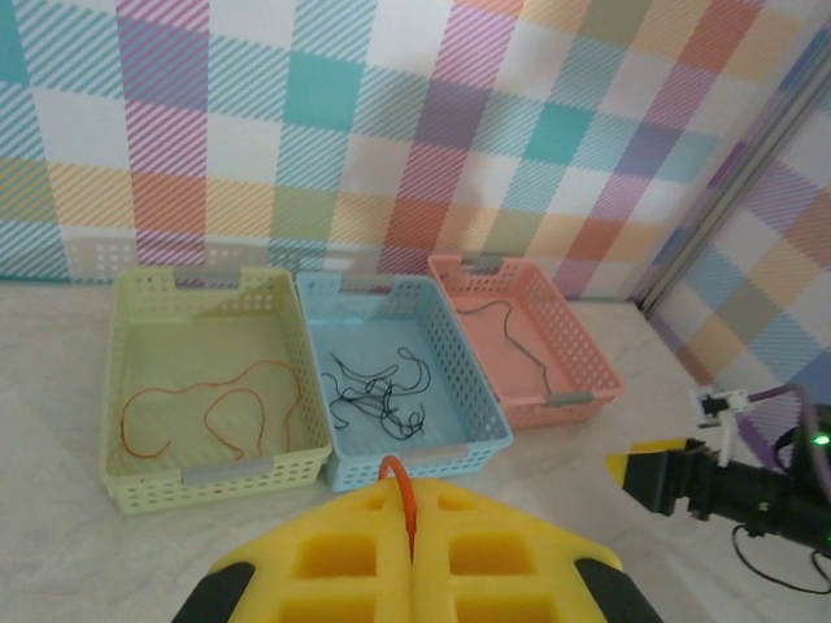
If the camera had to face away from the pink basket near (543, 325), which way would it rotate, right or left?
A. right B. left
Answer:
B. left
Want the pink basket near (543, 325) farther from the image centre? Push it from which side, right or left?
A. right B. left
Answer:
B. left
